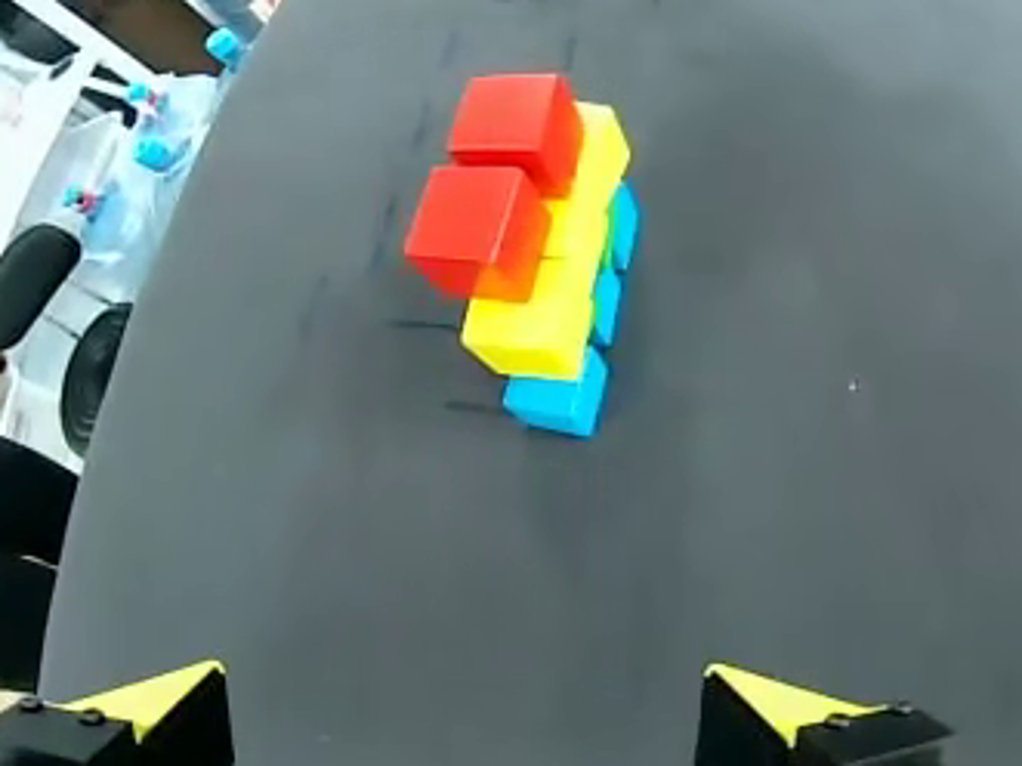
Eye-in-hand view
Question: The red cube at pixel <473, 239> — how wide is it in reality (inches)? Leave out the unit.
Answer: 1.5

Question: Where along the depth axis is the red cube at pixel <473, 239>, counting from the camera (inches)? Leave out the unit.
Answer: 6.7

